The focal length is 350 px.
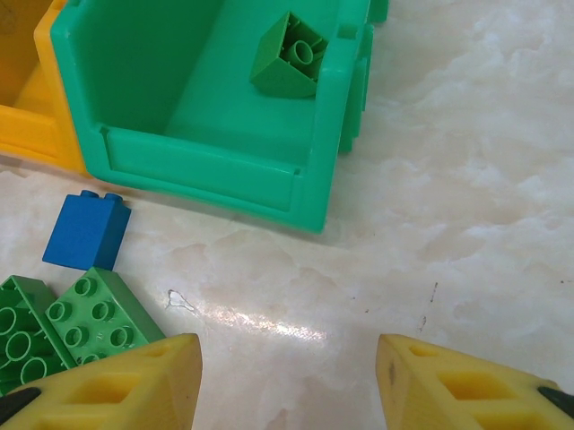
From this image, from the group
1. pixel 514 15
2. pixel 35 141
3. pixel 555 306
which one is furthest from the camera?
pixel 514 15

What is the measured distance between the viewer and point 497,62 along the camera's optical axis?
0.191 meters

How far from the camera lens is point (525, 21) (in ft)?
0.644

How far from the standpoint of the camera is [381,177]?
18.1cm

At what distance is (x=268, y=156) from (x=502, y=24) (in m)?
0.153

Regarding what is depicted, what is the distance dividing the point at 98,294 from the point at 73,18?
12.0 centimetres

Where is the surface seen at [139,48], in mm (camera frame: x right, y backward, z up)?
(-73, -172, 84)

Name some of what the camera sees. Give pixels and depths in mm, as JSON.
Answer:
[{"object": "green bin", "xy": [207, 171], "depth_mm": 153}]

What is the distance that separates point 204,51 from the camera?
22.3 cm

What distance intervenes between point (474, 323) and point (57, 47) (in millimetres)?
209

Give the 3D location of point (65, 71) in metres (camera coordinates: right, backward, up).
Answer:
(-0.092, -0.145, 0.062)

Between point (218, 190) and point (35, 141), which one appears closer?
point (218, 190)

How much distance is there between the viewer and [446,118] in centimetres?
18.6

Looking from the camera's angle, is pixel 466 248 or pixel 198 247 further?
pixel 198 247

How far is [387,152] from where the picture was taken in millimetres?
185

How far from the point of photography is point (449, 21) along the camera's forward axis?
205mm

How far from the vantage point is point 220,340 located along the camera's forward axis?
0.169 m

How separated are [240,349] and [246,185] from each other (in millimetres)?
78
